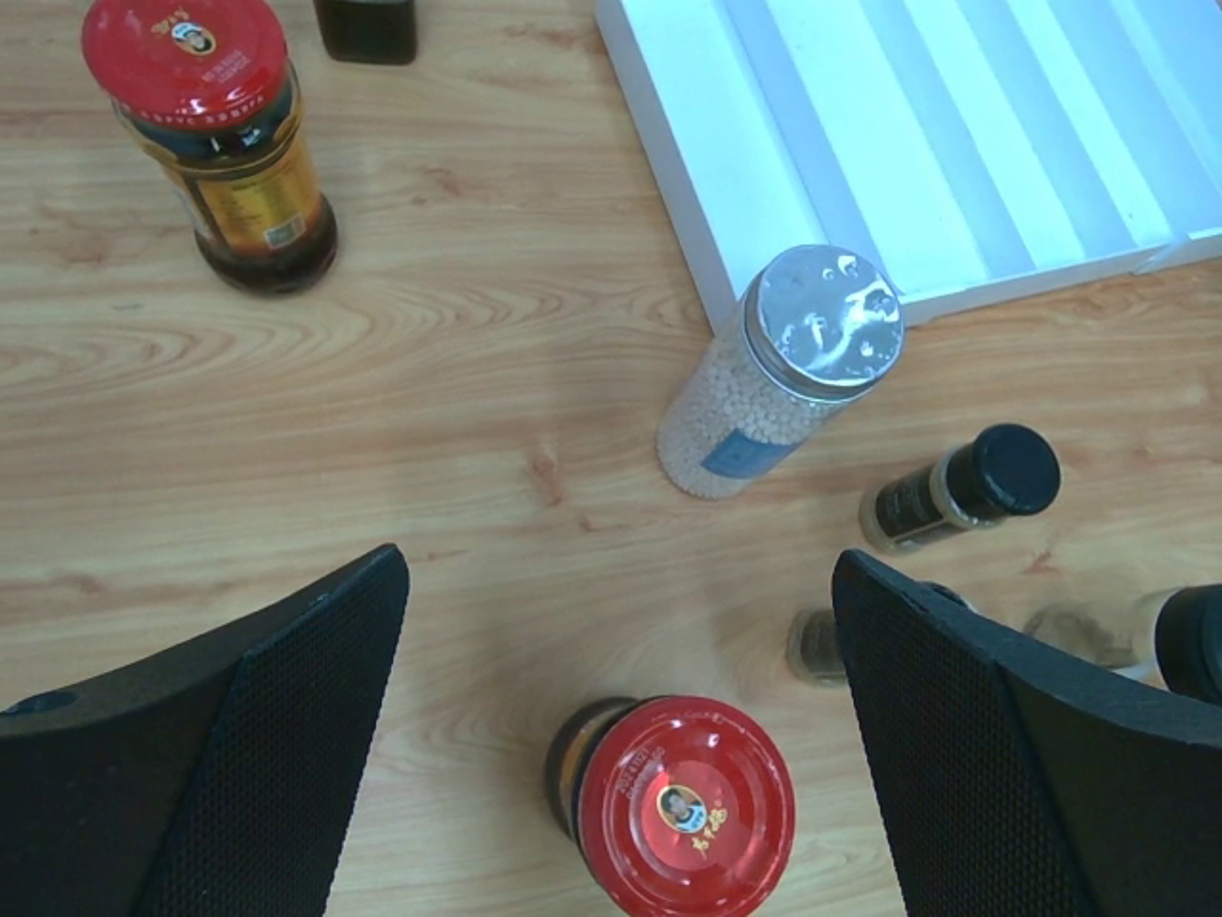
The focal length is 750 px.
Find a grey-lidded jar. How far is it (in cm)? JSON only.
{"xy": [812, 335], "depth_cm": 25.8}
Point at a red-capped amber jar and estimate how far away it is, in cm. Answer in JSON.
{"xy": [197, 75], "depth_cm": 25.8}
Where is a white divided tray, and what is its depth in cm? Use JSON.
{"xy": [999, 148], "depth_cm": 50.2}
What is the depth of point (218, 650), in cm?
9.1
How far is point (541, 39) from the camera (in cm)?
46.2
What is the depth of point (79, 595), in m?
0.324
